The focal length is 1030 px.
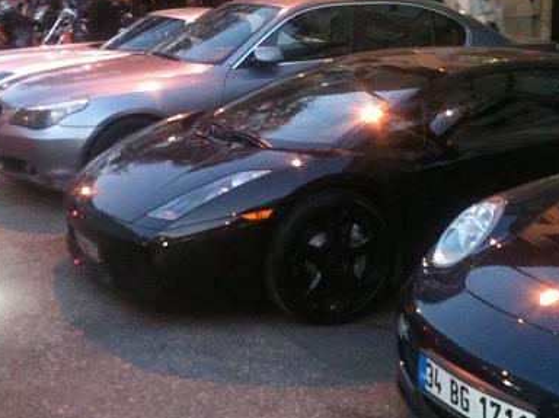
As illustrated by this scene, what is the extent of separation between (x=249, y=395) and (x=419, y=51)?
261cm

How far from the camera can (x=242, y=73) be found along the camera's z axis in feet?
23.9

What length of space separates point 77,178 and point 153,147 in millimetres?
477

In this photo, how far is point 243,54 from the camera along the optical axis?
7295 millimetres

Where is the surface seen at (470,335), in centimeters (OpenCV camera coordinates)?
(59, 39, 325)

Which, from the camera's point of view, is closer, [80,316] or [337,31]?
[80,316]

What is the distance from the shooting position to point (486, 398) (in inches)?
122

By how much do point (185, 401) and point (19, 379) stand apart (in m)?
0.75

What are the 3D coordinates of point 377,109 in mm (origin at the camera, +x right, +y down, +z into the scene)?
(491, -497, 5191)

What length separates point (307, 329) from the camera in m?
4.92

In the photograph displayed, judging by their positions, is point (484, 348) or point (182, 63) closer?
point (484, 348)

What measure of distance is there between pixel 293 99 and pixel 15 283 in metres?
1.83

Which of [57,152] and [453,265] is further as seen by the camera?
[57,152]

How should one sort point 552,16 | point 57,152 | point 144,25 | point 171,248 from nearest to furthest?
point 171,248 → point 57,152 → point 144,25 → point 552,16

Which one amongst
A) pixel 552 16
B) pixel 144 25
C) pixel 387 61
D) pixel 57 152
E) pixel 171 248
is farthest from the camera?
pixel 552 16

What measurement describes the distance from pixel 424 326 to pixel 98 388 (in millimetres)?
1495

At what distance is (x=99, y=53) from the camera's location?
971 cm

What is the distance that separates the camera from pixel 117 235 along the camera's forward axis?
193 inches

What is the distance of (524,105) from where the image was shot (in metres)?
5.43

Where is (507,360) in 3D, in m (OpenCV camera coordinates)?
(0.67, 0.44, 3.09)

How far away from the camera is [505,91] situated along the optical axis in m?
5.41

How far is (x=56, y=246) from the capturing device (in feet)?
20.9

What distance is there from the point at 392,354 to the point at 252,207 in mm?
908
